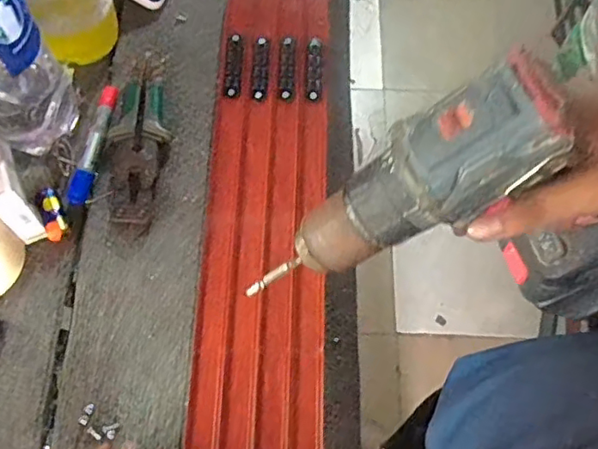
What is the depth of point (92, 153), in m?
0.56
